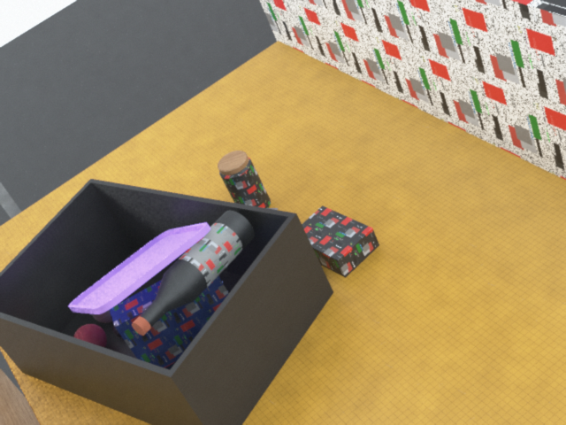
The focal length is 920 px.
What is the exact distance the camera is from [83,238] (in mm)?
2089

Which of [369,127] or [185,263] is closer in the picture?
[185,263]

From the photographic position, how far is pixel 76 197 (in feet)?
6.75

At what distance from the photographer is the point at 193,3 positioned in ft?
17.87

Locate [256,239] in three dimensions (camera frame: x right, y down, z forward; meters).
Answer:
(-0.054, 0.054, 1.853)

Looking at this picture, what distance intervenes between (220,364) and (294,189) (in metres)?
0.65

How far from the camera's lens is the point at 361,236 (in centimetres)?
187.0

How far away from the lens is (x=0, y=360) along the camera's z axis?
140.35 inches

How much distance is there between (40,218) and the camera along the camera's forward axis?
2484mm

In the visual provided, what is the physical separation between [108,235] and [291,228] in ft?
1.97

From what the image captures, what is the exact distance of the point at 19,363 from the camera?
1.98m

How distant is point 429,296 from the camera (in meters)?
1.75

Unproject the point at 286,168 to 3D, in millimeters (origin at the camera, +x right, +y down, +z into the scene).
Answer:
(8, -107, 2240)

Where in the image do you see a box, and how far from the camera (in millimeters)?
(340, 240), 1886 millimeters

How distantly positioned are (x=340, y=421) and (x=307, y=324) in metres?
0.24

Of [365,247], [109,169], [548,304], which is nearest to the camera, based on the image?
[548,304]

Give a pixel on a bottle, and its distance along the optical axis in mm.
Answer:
(198, 267), 1704 mm

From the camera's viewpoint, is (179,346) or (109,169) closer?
(179,346)

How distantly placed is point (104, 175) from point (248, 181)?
0.61 meters
